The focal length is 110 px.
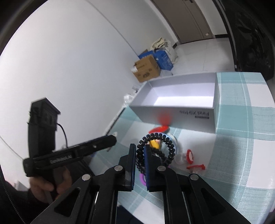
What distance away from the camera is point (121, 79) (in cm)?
112.1

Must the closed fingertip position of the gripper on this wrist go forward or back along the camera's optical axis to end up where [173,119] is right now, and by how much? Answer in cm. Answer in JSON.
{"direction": "forward", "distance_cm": 5.5}

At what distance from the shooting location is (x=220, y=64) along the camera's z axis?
0.805 metres

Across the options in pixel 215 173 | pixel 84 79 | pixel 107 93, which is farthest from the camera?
pixel 107 93

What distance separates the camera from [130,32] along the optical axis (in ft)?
3.565

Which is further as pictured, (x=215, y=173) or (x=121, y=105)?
(x=121, y=105)

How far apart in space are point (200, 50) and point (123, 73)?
1327 millimetres

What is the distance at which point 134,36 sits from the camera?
1135 mm

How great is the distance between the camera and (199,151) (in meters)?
0.147

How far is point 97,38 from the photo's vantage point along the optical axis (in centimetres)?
82.0

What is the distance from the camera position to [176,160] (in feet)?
0.534

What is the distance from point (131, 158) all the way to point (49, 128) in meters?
0.159

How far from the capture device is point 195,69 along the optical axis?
1.005 m

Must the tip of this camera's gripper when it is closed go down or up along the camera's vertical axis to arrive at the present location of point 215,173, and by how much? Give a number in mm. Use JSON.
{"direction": "down", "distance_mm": 40}

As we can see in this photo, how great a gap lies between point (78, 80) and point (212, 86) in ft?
3.279

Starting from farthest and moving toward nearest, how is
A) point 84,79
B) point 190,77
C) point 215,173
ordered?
point 84,79, point 190,77, point 215,173

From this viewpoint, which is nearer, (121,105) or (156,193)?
(156,193)

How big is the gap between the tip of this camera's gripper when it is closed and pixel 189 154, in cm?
7.8

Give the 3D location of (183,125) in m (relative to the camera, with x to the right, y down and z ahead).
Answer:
(0.078, 0.009, 0.182)

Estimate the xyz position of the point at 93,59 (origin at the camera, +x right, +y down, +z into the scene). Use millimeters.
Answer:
(-466, -596, 859)

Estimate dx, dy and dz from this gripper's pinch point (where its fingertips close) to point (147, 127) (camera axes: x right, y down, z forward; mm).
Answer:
(17, -18, 126)

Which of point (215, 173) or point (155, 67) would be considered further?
point (155, 67)

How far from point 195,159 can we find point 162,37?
2201 millimetres

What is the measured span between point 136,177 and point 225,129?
7.30 inches

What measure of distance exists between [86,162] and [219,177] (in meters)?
0.358

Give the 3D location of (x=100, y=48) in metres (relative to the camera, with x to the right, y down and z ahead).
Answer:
(-0.418, -0.755, 0.878)

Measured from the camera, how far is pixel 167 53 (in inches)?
47.64
